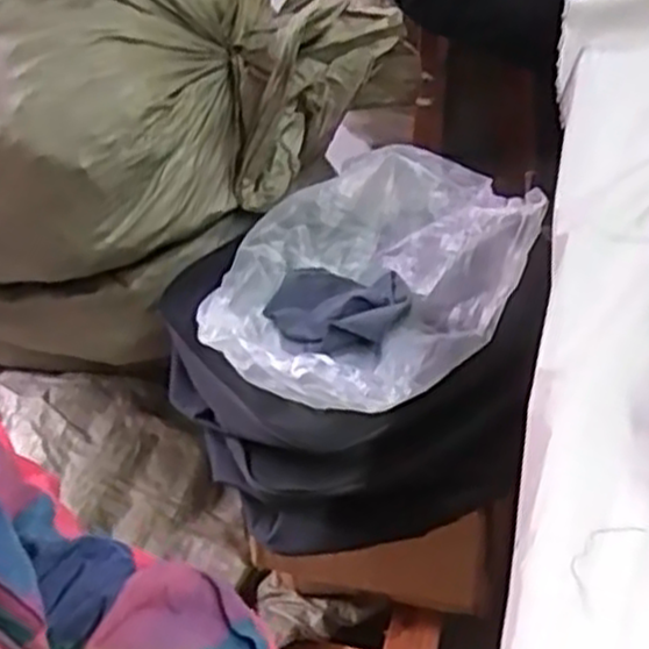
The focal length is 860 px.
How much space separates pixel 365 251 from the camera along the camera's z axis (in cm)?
114.0

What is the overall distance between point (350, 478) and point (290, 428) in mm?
86

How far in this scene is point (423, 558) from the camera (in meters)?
1.11

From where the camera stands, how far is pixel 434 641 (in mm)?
1078

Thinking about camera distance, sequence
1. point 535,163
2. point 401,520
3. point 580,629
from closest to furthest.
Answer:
point 580,629, point 401,520, point 535,163

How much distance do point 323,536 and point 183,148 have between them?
0.56m

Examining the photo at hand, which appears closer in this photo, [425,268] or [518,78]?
[425,268]

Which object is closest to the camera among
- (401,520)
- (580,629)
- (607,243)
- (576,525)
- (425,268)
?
(580,629)

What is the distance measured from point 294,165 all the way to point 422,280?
320mm

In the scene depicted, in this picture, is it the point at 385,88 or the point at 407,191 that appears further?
the point at 385,88

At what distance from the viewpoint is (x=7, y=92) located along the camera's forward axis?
105.0cm

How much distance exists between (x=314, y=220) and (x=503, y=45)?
1.941 ft

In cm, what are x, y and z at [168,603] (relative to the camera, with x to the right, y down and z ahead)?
(-5.8, 10.3, 32.5)

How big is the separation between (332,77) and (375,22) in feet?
0.45

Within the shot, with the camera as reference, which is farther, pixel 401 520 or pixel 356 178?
pixel 356 178

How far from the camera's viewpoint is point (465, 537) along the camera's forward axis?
1093 millimetres

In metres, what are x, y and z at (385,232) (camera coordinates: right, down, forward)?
(0.081, -0.123, 1.139)

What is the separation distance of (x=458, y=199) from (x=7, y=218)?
23.48 inches

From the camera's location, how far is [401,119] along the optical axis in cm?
205.9

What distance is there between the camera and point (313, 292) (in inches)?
43.01

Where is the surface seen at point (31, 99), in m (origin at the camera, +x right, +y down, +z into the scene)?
(-0.358, -0.276, 1.057)

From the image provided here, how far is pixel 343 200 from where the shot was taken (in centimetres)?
112.9

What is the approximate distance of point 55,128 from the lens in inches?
41.67
